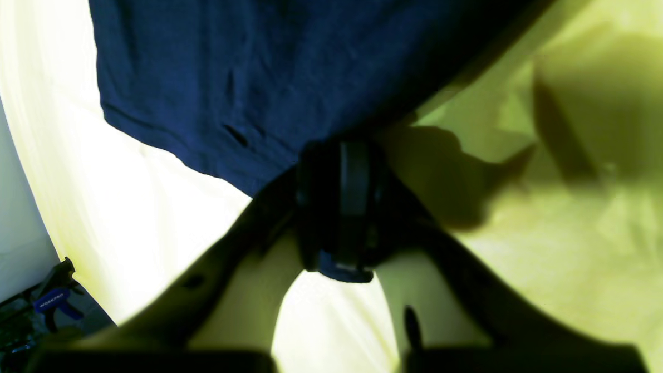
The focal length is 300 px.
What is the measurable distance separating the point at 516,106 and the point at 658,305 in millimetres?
89

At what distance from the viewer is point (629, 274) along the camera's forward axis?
107 mm

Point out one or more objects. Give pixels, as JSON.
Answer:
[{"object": "T-shirt", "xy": [242, 67]}]

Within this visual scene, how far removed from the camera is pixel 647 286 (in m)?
0.10

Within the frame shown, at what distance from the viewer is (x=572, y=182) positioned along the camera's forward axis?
0.351 feet

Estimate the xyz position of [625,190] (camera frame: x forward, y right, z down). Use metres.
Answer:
(0.099, 0.100, 0.001)

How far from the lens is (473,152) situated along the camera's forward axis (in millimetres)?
123

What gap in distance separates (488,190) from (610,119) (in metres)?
0.04

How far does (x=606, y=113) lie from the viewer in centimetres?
9.5

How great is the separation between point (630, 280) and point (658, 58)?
7.7 cm

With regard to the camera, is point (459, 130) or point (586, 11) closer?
point (586, 11)

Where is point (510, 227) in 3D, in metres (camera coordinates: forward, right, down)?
(0.125, 0.075, 0.017)

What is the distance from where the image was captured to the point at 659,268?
101mm

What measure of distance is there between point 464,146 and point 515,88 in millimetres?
28

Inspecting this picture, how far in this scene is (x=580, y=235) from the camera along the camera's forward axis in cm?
11.2

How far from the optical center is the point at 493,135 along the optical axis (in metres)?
0.12
